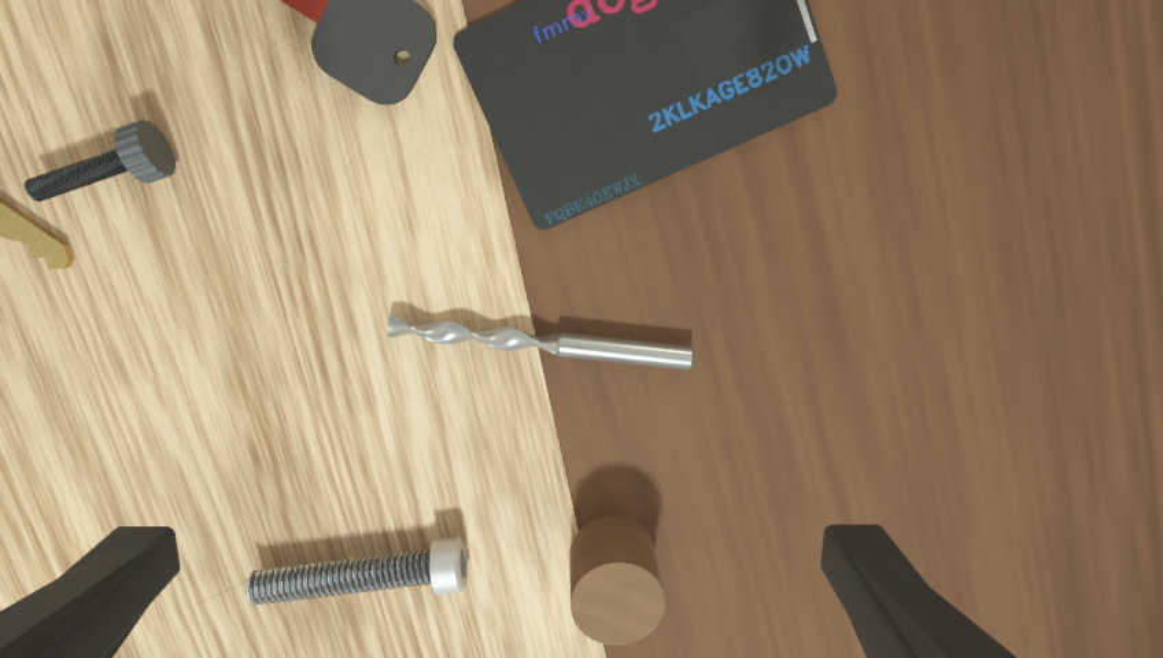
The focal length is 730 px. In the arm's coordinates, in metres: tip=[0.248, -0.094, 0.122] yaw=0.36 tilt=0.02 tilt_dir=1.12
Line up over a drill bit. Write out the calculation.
Drill bit: pixel (552, 343)
Going straight down, the gripper lands at: (531, 354)
Error right in the image ~ 0.006 m
Error up in the image ~ 0.004 m
Image right, in the arm's axes = (cos(yaw), sin(yaw)) = (cos(0.36), sin(0.36)) = (0.936, 0.352)
Image up, in the arm's axes = (-sin(yaw), cos(yaw)) = (-0.352, 0.936)
Move = error right * image right + error up * image up = 0.006 * (0.936, 0.352) + 0.004 * (-0.352, 0.936) = (0.004, 0.006) m
New position = tip + move = (0.248, -0.094) + (0.004, 0.006) = (0.252, -0.088) m
Distance to move = sqrt(0.004**2 + 0.006**2) = 0.007 m
Lined up before the move (within 0.02 m)? 0.007 < 0.02, so yes
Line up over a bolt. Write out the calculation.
Bolt: pixel (364, 575)
Going straight down, the gripper lands at: (531, 354)
Error right in the image ~ -0.047 m
Error up in the image ~ -0.062 m
Image right, in the arm's axes = (cos(yaw), sin(yaw)) = (cos(0.36), sin(0.36)) = (0.936, 0.352)
Image up, in the arm's axes = (-sin(yaw), cos(yaw)) = (-0.352, 0.936)
Move = error right * image right + error up * image up = -0.047 * (0.936, 0.352) + (-0.062) * (-0.352, 0.936) = (-0.022, -0.075) m
New position = tip + move = (0.248, -0.094) + (-0.022, -0.075) = (0.226, -0.169) m
Distance to move = sqrt((-0.022)**2 + (-0.075)**2) = 0.078 m
Lined up before the move (within 0.02 m)? 0.078 >= 0.02, so no
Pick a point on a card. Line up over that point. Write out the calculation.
Card: pixel (635, 89)
Going straight down, the gripper lands at: (531, 354)
Error right in the image ~ 0.028 m
Error up in the image ~ 0.071 m
Image right, in the arm's axes = (cos(yaw), sin(yaw)) = (cos(0.36), sin(0.36)) = (0.936, 0.352)
Image up, in the arm's axes = (-sin(yaw), cos(yaw)) = (-0.352, 0.936)
Move = error right * image right + error up * image up = 0.028 * (0.936, 0.352) + 0.071 * (-0.352, 0.936) = (0.001, 0.076) m
New position = tip + move = (0.248, -0.094) + (0.001, 0.076) = (0.249, -0.018) m
Distance to move = sqrt(0.001**2 + 0.076**2) = 0.076 m
Lined up before the move (within 0.02 m)? 0.076 >= 0.02, so no
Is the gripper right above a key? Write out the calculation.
Key: pixel (370, 44)
Going straight down, the gripper lands at: (531, 354)
Error right in the image ~ -0.039 m
Error up in the image ~ 0.080 m
Image right, in the arm's axes = (cos(yaw), sin(yaw)) = (cos(0.36), sin(0.36)) = (0.936, 0.352)
Image up, in the arm's axes = (-sin(yaw), cos(yaw)) = (-0.352, 0.936)
Move = error right * image right + error up * image up = -0.039 * (0.936, 0.352) + 0.080 * (-0.352, 0.936) = (-0.065, 0.061) m
New position = tip + move = (0.248, -0.094) + (-0.065, 0.061) = (0.183, -0.033) m
Distance to move = sqrt((-0.065)**2 + 0.061**2) = 0.089 m
Lined up (within 0.02 m)? 0.089 >= 0.02, so no
